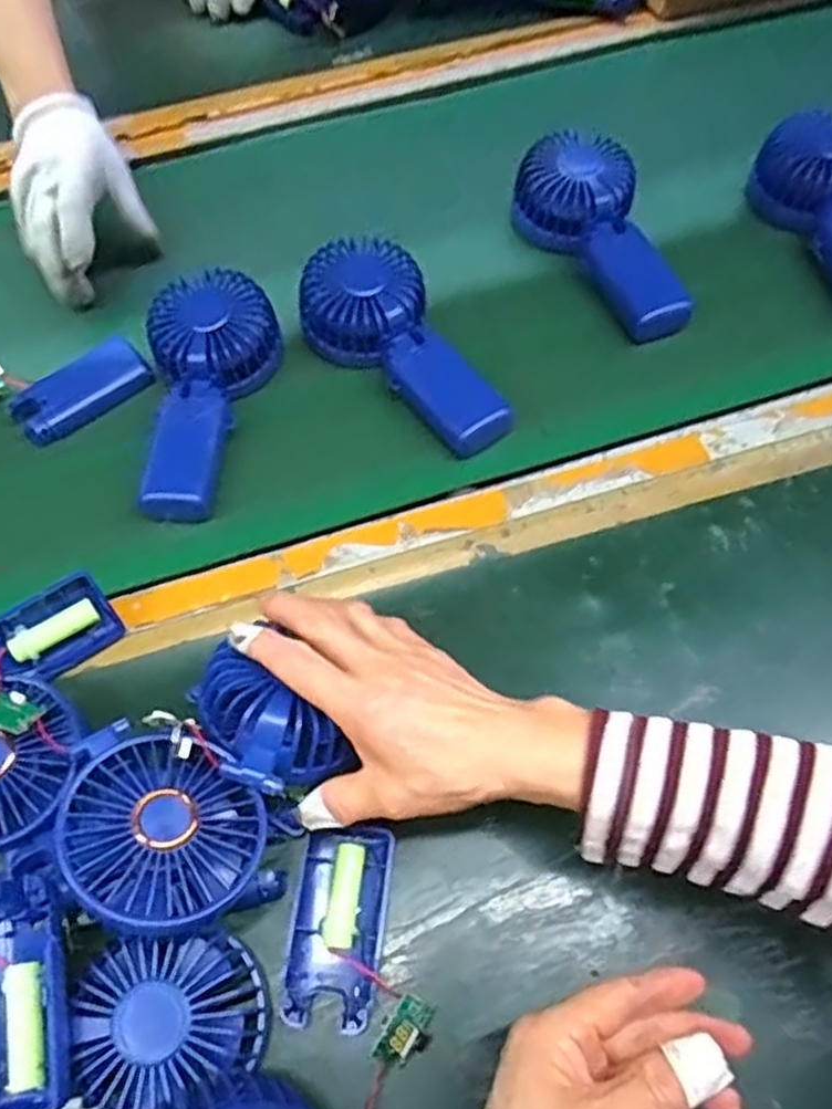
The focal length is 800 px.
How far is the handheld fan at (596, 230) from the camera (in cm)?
57.0
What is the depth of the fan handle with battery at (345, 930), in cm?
39.1
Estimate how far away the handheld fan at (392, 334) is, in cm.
53.2
